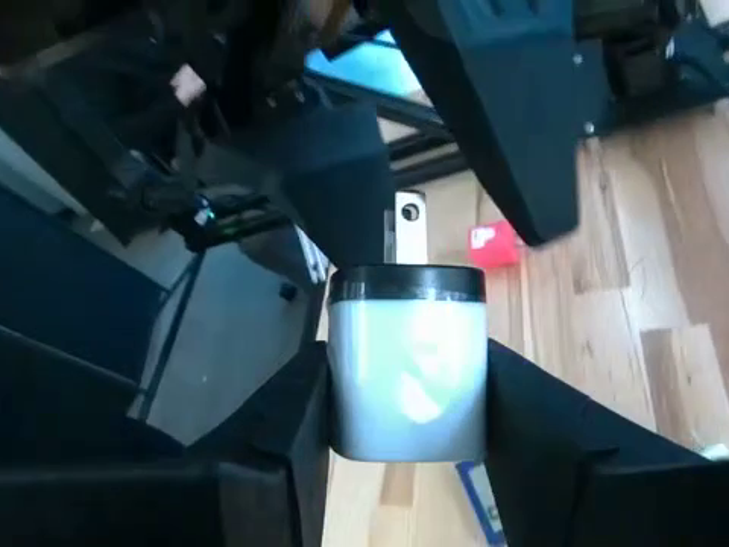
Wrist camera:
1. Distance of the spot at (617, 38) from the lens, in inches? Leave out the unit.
17
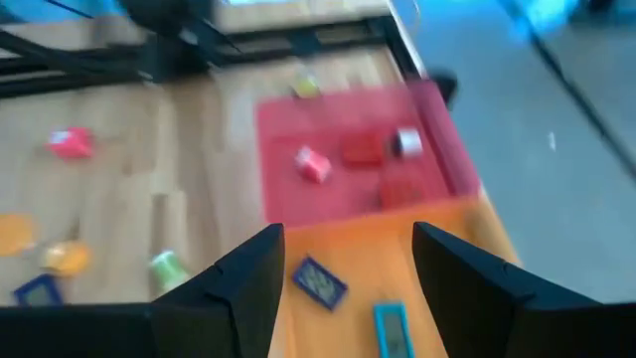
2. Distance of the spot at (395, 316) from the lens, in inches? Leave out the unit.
14
